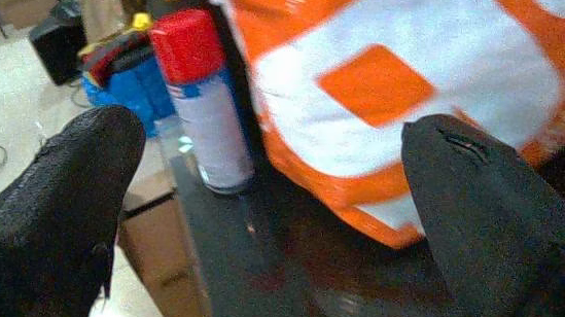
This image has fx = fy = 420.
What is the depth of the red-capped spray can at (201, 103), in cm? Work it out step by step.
Physical size ≈ 5.6 cm
Endpoints: (177, 112), (230, 93)
Apparent size = √((230 - 177)² + (112 - 93)²) = 56 px
Depth = focal length · physical size / apparent size = 420 · 5.6 / 56 = 42.0 cm
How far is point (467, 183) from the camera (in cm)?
7.3
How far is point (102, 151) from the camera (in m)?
0.08
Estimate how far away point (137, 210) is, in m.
0.88
